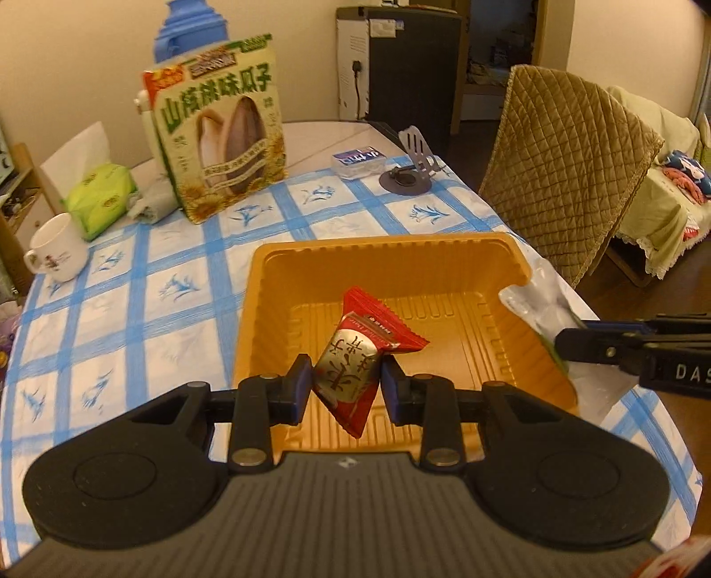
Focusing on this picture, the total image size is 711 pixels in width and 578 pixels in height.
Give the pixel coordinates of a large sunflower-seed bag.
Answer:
(222, 142)

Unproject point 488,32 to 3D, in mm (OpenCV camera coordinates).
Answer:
(1709, -2999, 2880)

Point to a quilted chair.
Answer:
(565,169)

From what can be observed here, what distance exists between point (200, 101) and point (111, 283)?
27.9cm

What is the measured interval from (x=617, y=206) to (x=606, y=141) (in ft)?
0.489

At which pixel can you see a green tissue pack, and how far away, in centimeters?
(100, 200), 44.5 centimeters

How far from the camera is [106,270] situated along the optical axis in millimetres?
404

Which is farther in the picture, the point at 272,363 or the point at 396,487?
the point at 272,363

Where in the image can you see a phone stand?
[413,169]

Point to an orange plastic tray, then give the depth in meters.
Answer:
[285, 285], 0.334 meters

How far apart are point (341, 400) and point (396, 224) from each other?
1.130 feet

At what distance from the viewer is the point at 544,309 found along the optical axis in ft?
0.585

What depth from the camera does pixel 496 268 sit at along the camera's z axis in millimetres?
335

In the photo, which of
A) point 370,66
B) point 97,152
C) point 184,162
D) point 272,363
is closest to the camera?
point 272,363

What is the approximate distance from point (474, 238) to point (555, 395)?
0.178 meters

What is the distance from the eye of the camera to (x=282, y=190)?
1.700 ft

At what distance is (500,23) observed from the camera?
2.793m

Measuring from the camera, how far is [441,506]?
4.6 cm

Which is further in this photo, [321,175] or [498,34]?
[498,34]

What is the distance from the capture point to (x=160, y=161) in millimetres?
562

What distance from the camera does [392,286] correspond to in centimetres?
35.1

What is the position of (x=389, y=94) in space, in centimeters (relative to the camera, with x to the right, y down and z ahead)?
(12.2, -53.0, 83.3)
